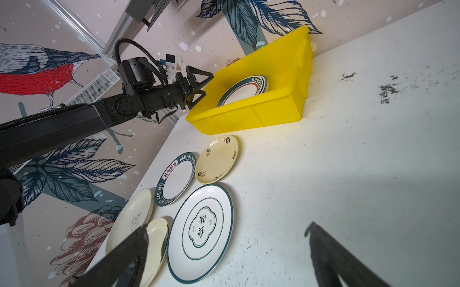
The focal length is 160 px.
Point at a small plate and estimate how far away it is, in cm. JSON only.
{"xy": [219, 154], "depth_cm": 47.4}
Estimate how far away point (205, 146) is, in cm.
55.4
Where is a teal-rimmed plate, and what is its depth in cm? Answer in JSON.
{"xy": [200, 234], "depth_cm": 34.3}
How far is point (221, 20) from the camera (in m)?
0.51
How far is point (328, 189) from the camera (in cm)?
25.2
